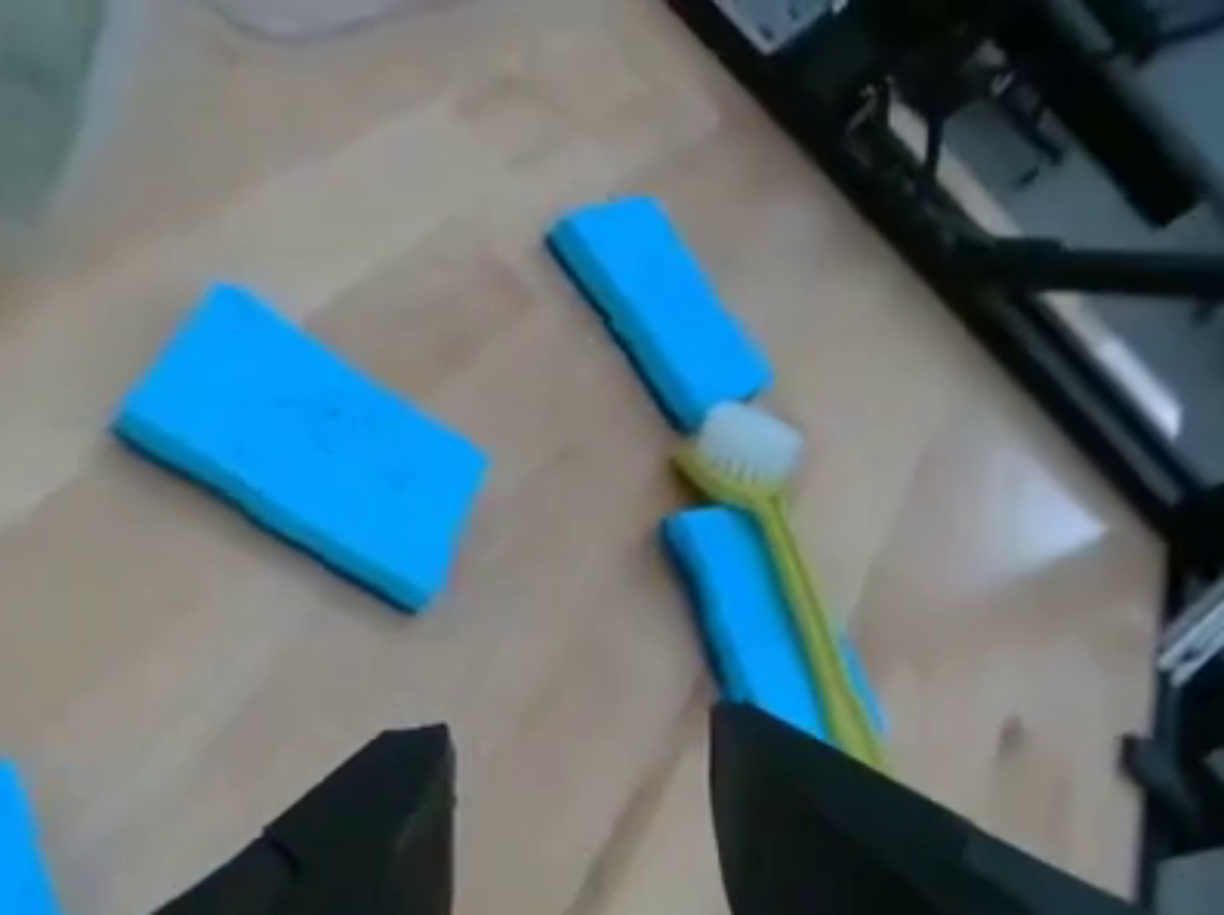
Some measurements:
Based on the photo, the length of the blue sponge located at (x=353, y=475) is estimated at 10 centimetres.
As far as I can tell, the blue sponge located at (x=353, y=475) is 30 centimetres from the camera.
